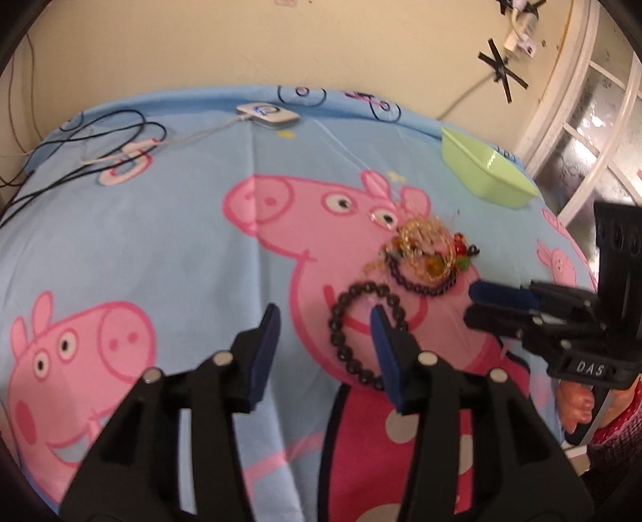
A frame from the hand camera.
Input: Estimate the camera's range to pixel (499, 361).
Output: 14.8 cm
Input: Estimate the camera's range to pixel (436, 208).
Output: 26.1 cm
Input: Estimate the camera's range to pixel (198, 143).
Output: 25.0 cm
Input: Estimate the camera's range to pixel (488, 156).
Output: 40.2 cm
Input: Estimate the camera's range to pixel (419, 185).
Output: 28.6 cm
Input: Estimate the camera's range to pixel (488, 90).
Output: 40.6 cm
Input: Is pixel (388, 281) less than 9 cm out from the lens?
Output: nope
